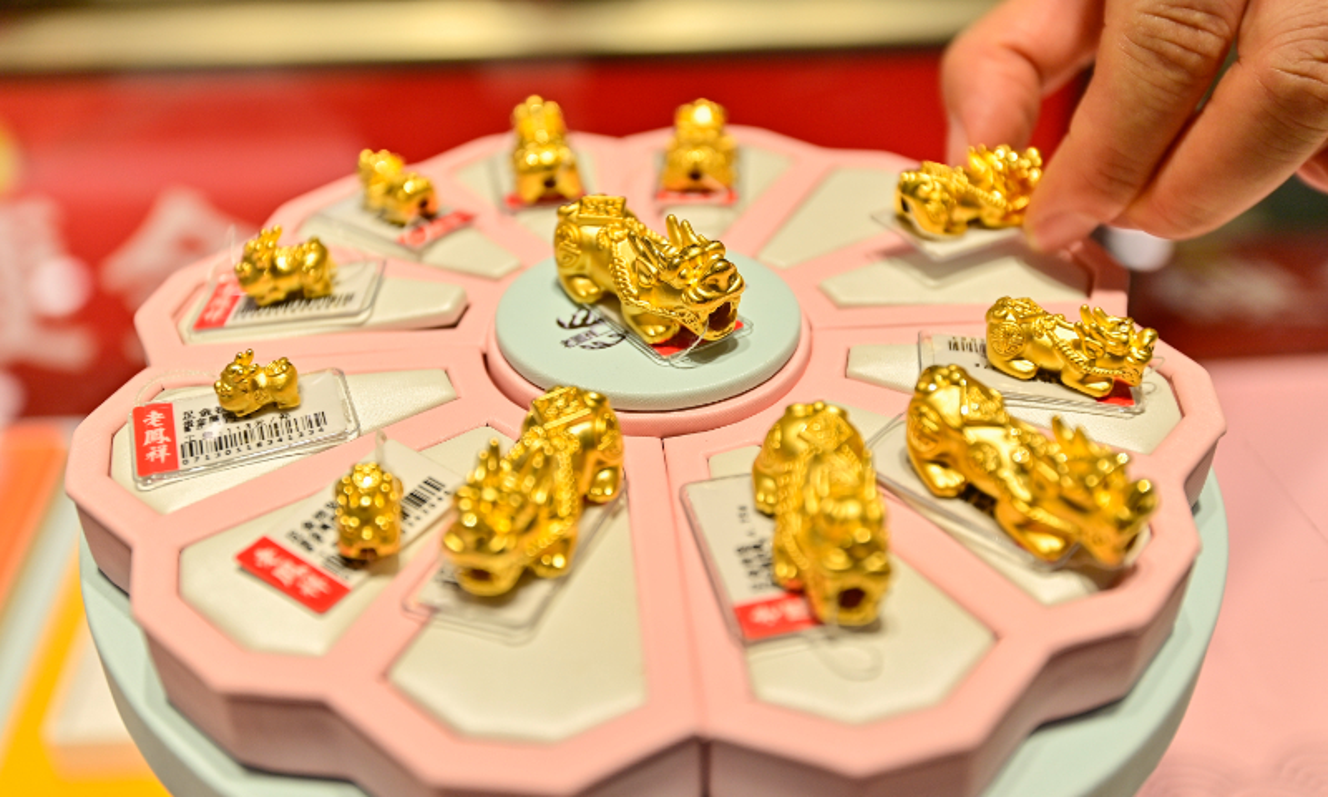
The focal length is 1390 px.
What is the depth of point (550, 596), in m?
0.196
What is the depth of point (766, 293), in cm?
25.1
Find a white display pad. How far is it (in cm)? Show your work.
Location: (364, 396)
Edge pixels: (122, 485), (450, 382)
Size in the image = sqrt((450 - 122)^2 + (485 - 382)^2) = 344 px
Real size: about 5.8 cm
Depth = focal length * real size / size in the image = 1390 * 5.8 / 344 = 23.4 cm
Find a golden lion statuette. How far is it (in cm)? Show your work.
Location: (1025, 472)
Edge pixels: (908, 405), (1137, 535)
Size in the image = sqrt((1137 - 908)^2 + (535 - 405)^2) = 263 px
Real size: about 3.8 cm
Depth = focal length * real size / size in the image = 1390 * 3.8 / 263 = 20.1 cm
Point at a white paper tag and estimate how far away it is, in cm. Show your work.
Location: (317, 533)
Edge pixels: (263, 580), (449, 470)
Size in the image = sqrt((449 - 263)^2 + (580 - 470)^2) = 216 px
Real size: about 3.2 cm
Depth = focal length * real size / size in the image = 1390 * 3.2 / 216 = 20.6 cm
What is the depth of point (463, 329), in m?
0.256
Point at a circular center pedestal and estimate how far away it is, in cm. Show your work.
Location: (626, 361)
Edge pixels: (490, 347), (805, 357)
Size in the image = sqrt((805 - 490)^2 + (357 - 347)^2) = 315 px
Real size: about 5.4 cm
Depth = focal length * real size / size in the image = 1390 * 5.4 / 315 = 23.8 cm
